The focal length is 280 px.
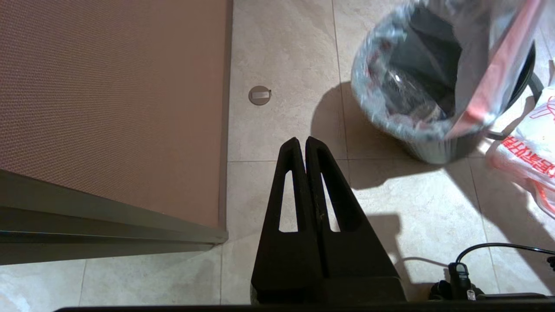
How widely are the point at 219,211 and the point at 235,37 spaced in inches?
21.96

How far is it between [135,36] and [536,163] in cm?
84.1

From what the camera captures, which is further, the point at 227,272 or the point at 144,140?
the point at 227,272

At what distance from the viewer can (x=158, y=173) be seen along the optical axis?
328mm

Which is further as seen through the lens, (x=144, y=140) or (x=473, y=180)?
(x=473, y=180)

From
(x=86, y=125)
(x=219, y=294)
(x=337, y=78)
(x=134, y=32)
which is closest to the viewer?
(x=86, y=125)

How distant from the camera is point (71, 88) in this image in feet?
0.622

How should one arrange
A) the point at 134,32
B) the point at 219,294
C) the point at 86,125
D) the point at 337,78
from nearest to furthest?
the point at 86,125 < the point at 134,32 < the point at 219,294 < the point at 337,78

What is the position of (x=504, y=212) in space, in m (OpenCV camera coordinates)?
(0.552, 0.130, 0.676)

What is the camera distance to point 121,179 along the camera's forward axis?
0.247 metres

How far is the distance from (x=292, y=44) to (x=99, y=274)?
31.55 inches

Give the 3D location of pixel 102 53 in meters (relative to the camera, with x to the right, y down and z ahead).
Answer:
(-0.143, -0.087, 0.226)

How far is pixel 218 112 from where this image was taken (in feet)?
2.138

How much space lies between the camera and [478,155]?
0.729 m

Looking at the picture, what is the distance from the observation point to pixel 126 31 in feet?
0.873

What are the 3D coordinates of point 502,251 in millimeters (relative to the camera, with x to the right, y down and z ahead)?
(523, 213, 645)

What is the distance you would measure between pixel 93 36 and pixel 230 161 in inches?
20.59

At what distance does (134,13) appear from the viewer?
0.280m

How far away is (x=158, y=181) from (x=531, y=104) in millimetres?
989

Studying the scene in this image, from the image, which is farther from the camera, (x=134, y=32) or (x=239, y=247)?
(x=239, y=247)

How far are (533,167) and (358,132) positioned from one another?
1.330ft

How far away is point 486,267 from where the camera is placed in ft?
2.084

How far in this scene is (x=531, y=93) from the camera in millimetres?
799
